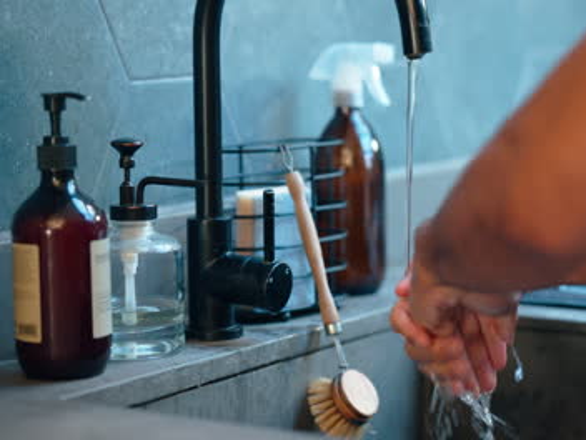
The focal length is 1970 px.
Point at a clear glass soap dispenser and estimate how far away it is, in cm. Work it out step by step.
Location: (144, 275)
Edge pixels: (127, 139), (153, 357)
Apparent span = sqrt((153 - 127)**2 + (357 - 139)**2) = 220 px
True span ~ 16.8 cm
Distance from the camera = focal length * true span / apparent span = 1970 * 16.8 / 220 = 150.4 cm
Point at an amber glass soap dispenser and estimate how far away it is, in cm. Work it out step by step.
Location: (62, 267)
Edge pixels: (55, 94), (65, 377)
Apparent span = sqrt((65 - 55)**2 + (377 - 94)**2) = 283 px
True span ~ 20.0 cm
Distance from the camera = focal length * true span / apparent span = 1970 * 20.0 / 283 = 139.2 cm
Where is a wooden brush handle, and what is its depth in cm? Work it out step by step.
Location: (313, 252)
Edge pixels: (292, 172), (335, 332)
Apparent span = sqrt((335 - 292)**2 + (332 - 172)**2) = 166 px
True span ~ 13.1 cm
Distance from the camera = focal length * true span / apparent span = 1970 * 13.1 / 166 = 155.5 cm
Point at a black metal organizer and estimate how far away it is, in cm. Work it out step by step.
Location: (277, 179)
Edge pixels: (275, 140), (285, 319)
Apparent span = sqrt((285 - 275)**2 + (319 - 140)**2) = 179 px
True span ~ 15.7 cm
Distance from the camera = focal length * true span / apparent span = 1970 * 15.7 / 179 = 172.8 cm
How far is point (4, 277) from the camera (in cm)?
146.9
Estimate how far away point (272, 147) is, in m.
1.769
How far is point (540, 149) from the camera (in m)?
1.031
